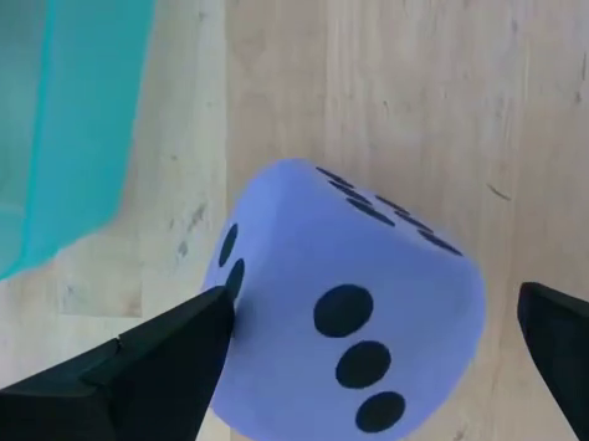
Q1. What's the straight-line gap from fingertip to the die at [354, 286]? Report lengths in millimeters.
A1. 6 millimeters

